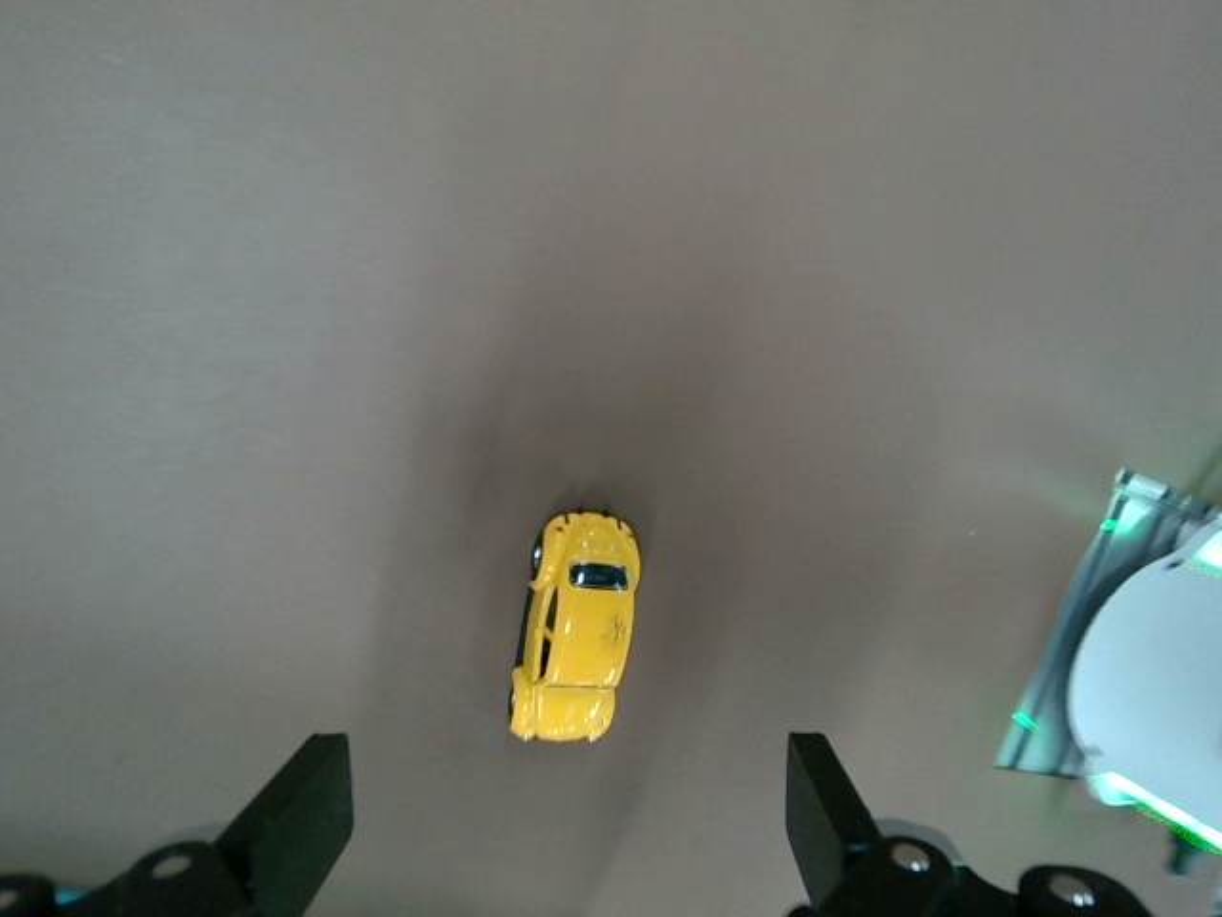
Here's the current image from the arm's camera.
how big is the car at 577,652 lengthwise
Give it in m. Around 0.099 meters, longest side.
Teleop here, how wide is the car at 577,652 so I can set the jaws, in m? I'd say 0.047 meters.
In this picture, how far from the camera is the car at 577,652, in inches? That's 12.0 inches.
